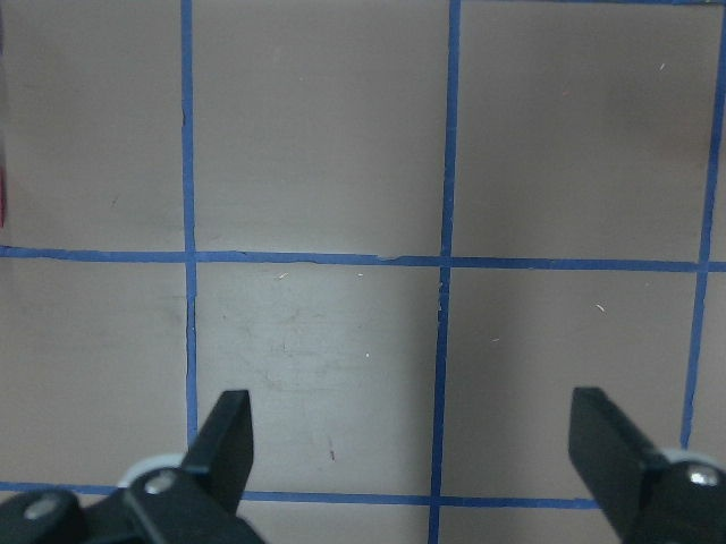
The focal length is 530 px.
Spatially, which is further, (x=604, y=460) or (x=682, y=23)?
(x=682, y=23)

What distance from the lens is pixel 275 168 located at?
48.6 cm

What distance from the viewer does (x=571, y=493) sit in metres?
0.520

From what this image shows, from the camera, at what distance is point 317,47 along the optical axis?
0.472 metres

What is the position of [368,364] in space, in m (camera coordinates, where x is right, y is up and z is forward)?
(-0.004, -0.090, 0.506)

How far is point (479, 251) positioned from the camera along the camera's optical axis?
19.37 inches

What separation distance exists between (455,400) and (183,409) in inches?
10.37

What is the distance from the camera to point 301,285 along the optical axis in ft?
1.635

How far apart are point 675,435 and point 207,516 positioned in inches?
21.55

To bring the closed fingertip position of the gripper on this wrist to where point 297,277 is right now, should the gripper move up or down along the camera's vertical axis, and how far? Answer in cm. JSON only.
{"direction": "up", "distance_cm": 3.2}

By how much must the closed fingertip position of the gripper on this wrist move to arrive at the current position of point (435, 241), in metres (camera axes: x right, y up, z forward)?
(0.046, 0.065, 0.332)

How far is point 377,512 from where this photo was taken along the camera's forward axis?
1.719 feet

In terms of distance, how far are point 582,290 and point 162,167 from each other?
405 mm

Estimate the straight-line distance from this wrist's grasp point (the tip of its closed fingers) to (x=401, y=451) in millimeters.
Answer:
383

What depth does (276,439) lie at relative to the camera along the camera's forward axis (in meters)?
0.517

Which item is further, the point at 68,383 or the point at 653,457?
the point at 68,383

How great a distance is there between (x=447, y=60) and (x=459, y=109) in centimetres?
4.4

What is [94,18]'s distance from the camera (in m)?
0.472

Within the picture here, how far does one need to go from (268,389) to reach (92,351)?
173mm

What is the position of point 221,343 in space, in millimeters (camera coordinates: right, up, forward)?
(-144, -70, 506)

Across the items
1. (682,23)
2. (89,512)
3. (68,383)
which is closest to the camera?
(89,512)

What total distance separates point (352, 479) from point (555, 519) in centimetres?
20.5

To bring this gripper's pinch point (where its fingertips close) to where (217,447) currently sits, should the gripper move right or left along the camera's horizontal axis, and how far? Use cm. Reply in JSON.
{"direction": "left", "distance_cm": 4.5}

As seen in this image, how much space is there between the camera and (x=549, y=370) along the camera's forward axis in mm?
505

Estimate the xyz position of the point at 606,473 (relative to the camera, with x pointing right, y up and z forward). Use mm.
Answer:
(53, -46, 121)

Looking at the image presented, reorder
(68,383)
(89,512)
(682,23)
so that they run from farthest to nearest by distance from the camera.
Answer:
(68,383) → (682,23) → (89,512)

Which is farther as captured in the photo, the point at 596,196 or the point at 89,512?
the point at 596,196
